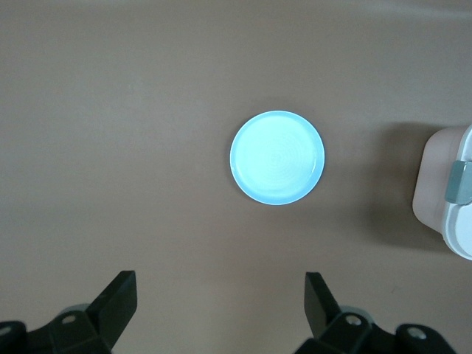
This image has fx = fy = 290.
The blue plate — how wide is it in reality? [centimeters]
19

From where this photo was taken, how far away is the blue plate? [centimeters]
57

